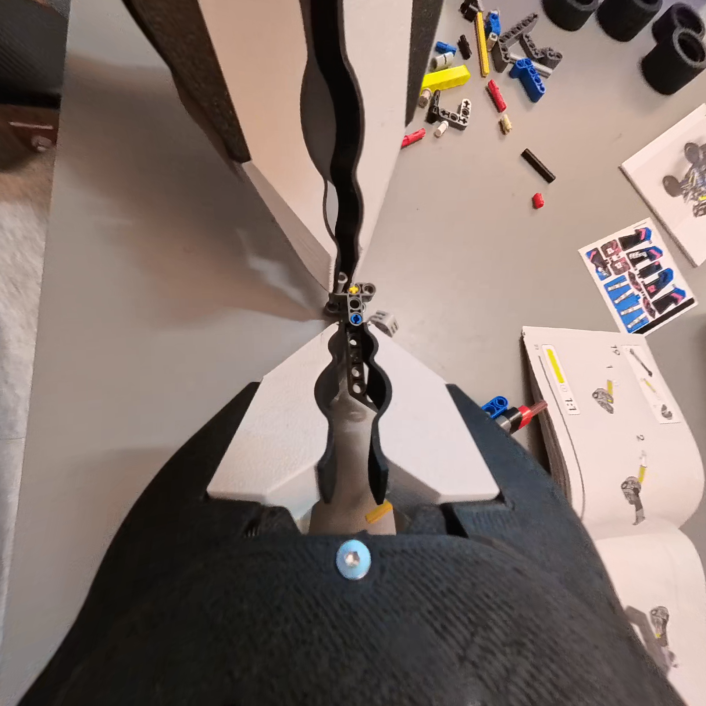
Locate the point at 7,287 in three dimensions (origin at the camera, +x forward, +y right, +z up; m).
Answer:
(0.195, -0.227, 0.043)

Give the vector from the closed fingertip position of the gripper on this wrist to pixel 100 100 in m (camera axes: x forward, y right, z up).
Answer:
(0.011, -0.140, 0.125)

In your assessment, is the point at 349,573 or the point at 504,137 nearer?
the point at 349,573

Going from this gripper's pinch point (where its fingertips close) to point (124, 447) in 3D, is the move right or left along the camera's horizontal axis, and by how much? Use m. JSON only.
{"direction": "left", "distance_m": 0.108}

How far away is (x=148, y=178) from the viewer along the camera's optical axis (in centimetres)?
16.3

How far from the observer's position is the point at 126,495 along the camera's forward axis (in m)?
0.137

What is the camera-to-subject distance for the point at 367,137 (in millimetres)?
101

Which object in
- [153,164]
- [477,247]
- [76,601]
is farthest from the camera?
[477,247]

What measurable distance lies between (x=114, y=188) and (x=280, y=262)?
0.307ft

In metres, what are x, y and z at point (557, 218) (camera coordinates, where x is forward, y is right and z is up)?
(0.221, 0.153, 0.100)

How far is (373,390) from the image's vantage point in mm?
106

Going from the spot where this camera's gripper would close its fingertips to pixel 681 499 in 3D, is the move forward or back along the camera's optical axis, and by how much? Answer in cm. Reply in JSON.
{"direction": "forward", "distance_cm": 3.0}

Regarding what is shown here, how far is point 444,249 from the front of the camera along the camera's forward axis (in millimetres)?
196

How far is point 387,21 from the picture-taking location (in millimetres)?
86

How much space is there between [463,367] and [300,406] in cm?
13.0

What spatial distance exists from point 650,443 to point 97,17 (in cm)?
41.3

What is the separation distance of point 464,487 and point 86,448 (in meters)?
0.165

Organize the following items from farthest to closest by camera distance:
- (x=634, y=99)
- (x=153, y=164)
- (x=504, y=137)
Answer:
(x=634, y=99) → (x=504, y=137) → (x=153, y=164)

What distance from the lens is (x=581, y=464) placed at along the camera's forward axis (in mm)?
167

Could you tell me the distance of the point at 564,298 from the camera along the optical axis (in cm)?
21.1

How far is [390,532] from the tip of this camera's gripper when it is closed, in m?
0.113

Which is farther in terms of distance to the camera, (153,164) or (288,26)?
(153,164)

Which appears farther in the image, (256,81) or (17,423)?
(17,423)

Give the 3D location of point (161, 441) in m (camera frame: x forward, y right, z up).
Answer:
(0.144, -0.093, -0.043)

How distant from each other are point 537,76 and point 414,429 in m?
0.306

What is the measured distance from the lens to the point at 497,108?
0.225m

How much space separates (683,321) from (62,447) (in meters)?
0.407
